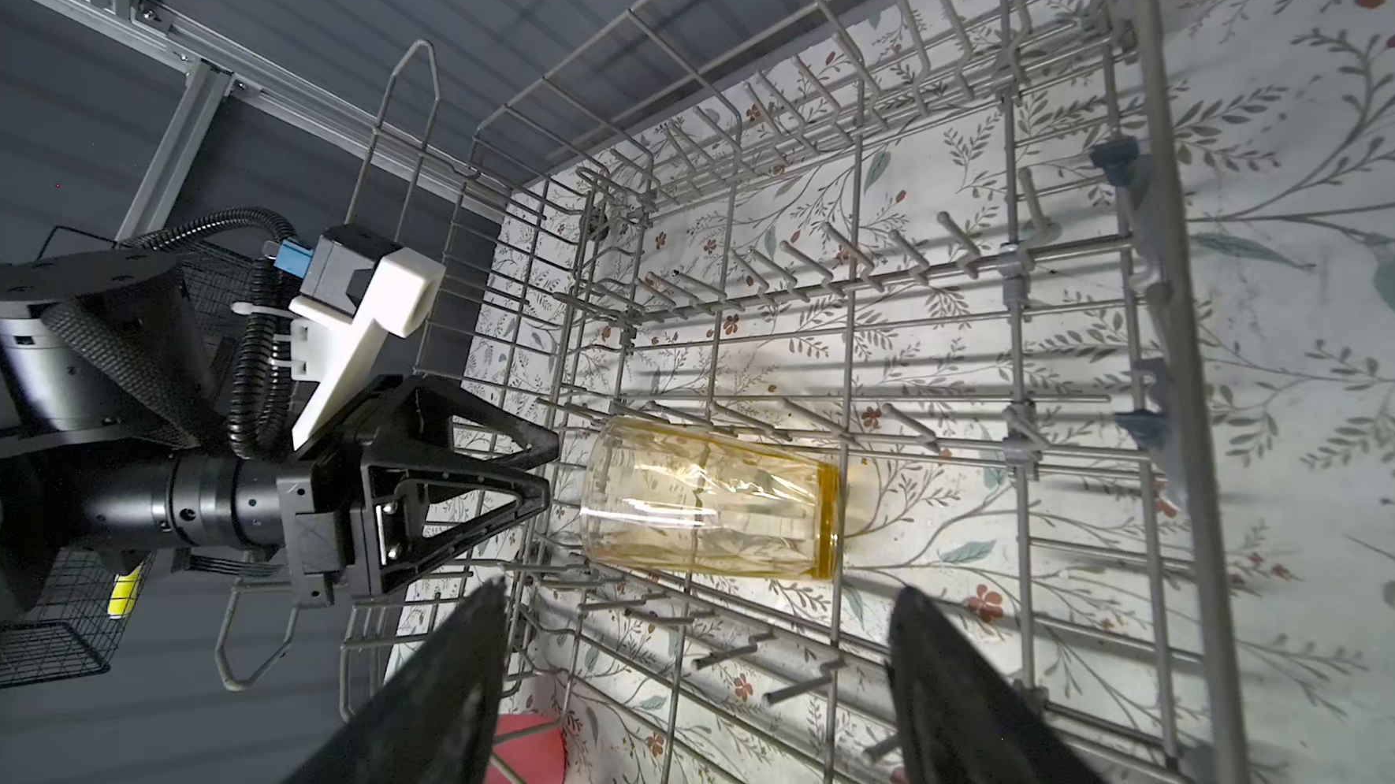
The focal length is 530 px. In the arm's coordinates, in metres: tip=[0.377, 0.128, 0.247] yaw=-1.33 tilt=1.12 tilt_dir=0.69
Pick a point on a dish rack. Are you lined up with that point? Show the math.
Dish rack: pixel (600, 644)
Spot straight below the gripper: (1025, 616)
Error right in the image ≈ -0.313 m
Error up in the image ≈ -0.021 m
Image right, in the arm's axes = (cos(yaw), sin(yaw)) = (cos(-1.33), sin(-1.33)) = (0.238, -0.971)
Image up, in the arm's axes = (-sin(yaw), cos(yaw)) = (0.971, 0.238)
Move = error right × image right + error up × image up = -0.313 × (0.238, -0.971) + (-0.021) × (0.971, 0.238) = (-0.095, 0.299) m
New position = tip + move = (0.377, 0.128) + (-0.095, 0.299) = (0.282, 0.427) m
Distance to move = √((-0.095)² + 0.299²) = 0.314 m
Lined up (within 0.02 m)? 0.314 ≥ 0.02, so no
